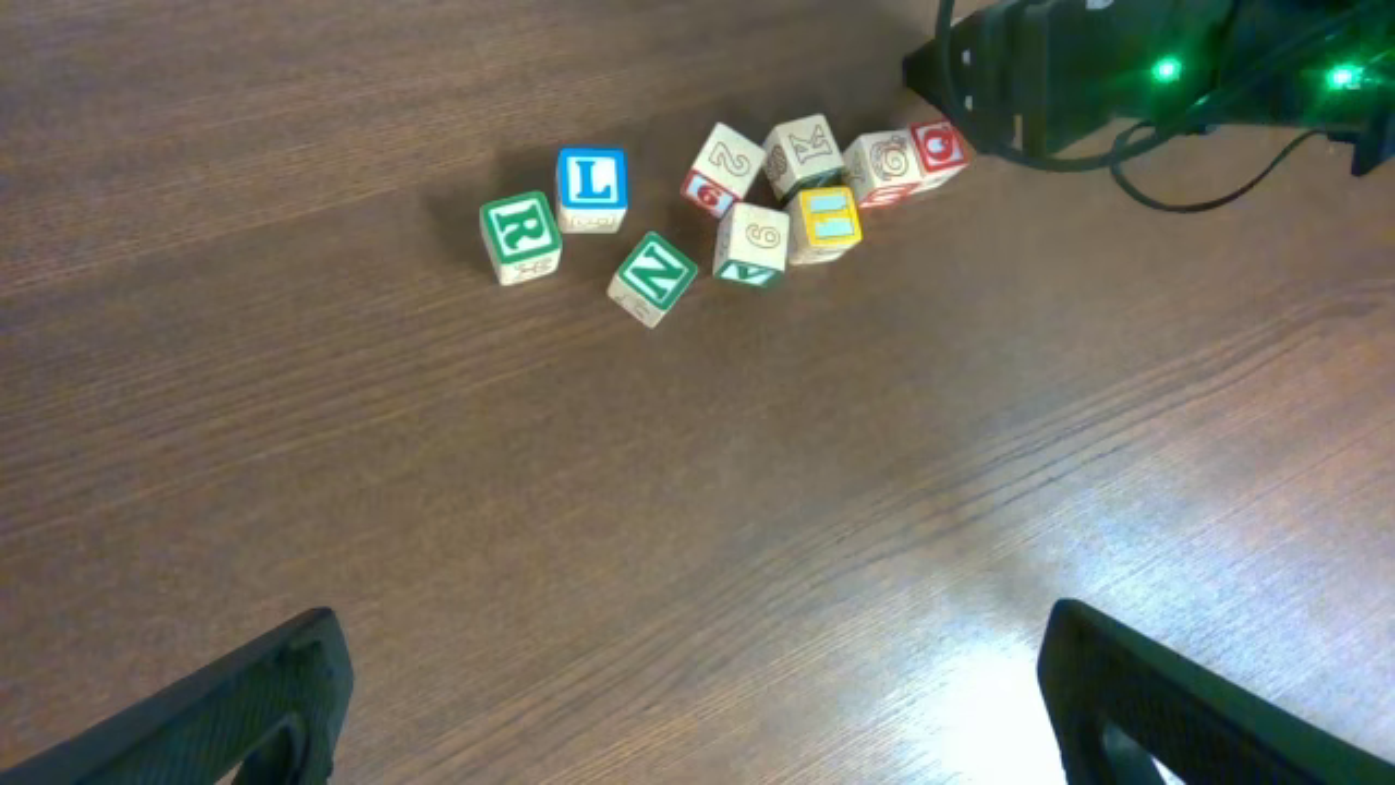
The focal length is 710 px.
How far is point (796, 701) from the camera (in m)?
0.349
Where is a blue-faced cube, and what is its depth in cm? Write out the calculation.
Location: (593, 177)
Edge pixels: (591, 149), (591, 232)
Size in the image = 232 - 149 = 83 px
Physical size ~ 3.9 cm
Distance = focal length * physical size / size in the image = 710 * 3.9 / 83 = 33.4 cm
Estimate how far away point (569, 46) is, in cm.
37.5
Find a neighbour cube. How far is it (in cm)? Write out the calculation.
Location: (657, 273)
Edge pixels: (627, 311), (675, 249)
Size in the image = sqrt((675 - 627)**2 + (311 - 249)**2) = 78 px
Physical size ~ 3.8 cm
Distance = focal length * physical size / size in the image = 710 * 3.8 / 78 = 34.6 cm
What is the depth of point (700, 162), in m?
0.349
